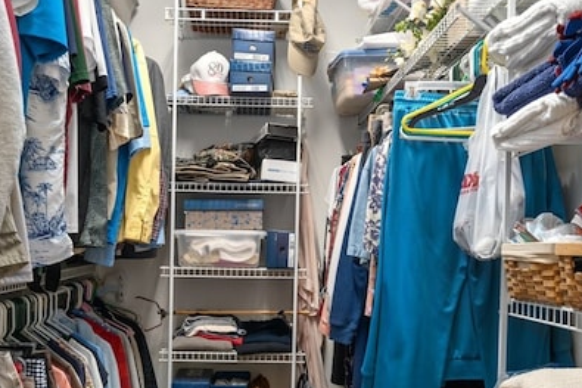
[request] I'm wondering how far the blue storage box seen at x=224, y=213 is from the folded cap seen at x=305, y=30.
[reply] 74 centimetres
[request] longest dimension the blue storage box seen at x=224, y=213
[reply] 29 centimetres
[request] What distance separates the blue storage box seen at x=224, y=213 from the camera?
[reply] 296 centimetres
